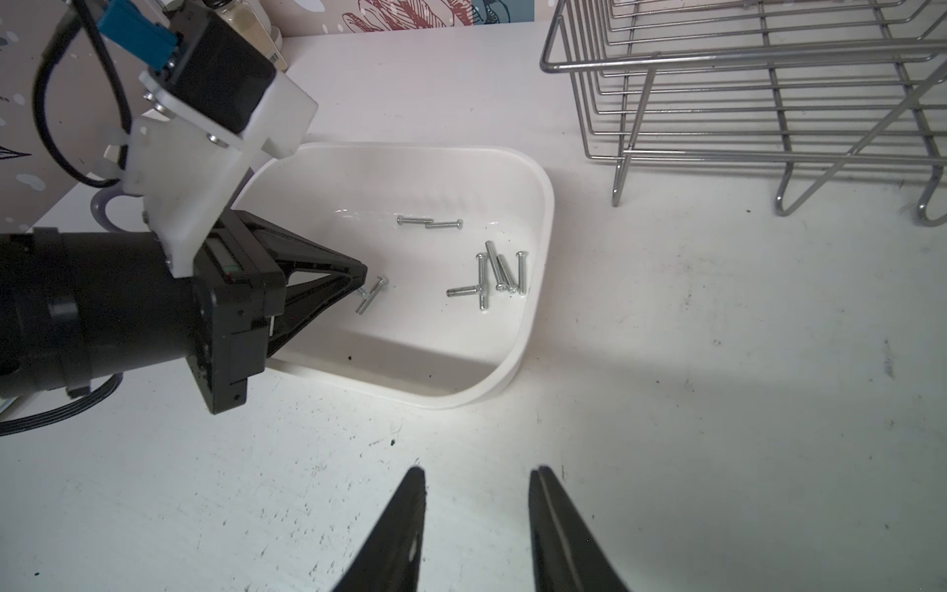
- How far is the screw located at (363, 307) from where the fingertips are? [cm] Just the number.
= 20.1
